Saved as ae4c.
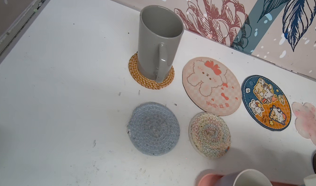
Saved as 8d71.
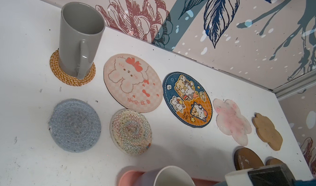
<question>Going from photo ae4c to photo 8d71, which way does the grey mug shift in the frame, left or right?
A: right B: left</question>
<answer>B: left</answer>
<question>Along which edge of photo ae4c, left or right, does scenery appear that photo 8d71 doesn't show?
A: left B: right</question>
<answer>A: left</answer>
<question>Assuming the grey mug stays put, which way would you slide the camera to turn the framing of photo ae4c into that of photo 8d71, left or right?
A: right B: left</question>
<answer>A: right</answer>
